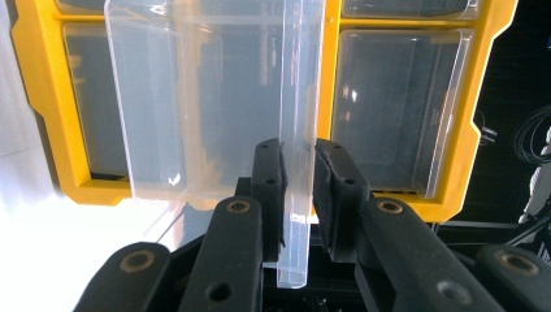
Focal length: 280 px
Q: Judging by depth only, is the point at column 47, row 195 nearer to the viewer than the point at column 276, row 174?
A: No.
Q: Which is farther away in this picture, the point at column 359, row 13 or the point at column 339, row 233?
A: point at column 359, row 13
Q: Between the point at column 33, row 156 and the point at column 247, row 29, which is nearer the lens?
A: point at column 247, row 29
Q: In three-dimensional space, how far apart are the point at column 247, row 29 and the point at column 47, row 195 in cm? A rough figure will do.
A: 20
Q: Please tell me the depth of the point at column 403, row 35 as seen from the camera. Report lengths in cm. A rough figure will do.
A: 18
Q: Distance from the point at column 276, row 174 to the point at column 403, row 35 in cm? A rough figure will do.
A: 15
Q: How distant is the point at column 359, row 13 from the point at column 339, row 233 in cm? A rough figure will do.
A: 15
